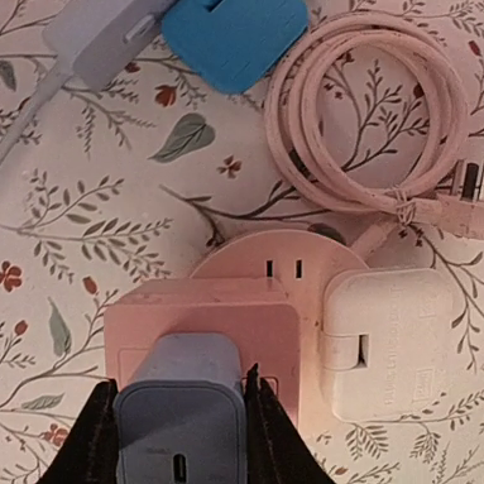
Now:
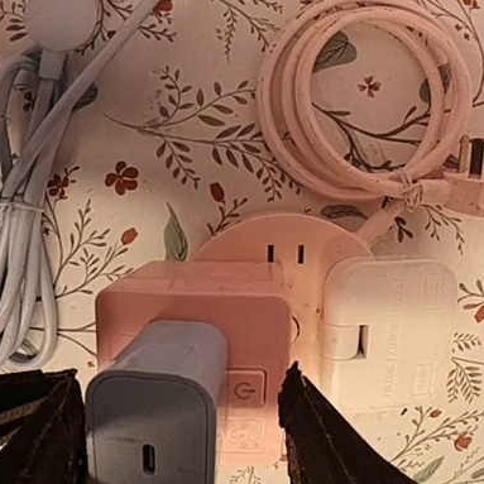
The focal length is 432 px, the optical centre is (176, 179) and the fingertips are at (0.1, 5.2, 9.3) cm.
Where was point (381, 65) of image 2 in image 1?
[242, 143]
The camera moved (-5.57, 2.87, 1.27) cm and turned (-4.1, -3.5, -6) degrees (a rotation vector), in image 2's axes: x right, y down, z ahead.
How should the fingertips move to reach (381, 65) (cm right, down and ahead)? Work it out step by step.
Match in image 1: (242, 143)
Lens distortion: too large to triangulate
Estimated depth ≈ 19.6 cm
Right of the camera ≈ 10.3 cm
Down from the camera ≈ -5.8 cm
From the fingertips = (right, down, depth) - fingertips = (10.3, -5.8, 19.6) - (0.1, 5.2, 9.3) = (10.2, -11.0, 10.3) cm
Would closing now pinch that exact spot? no
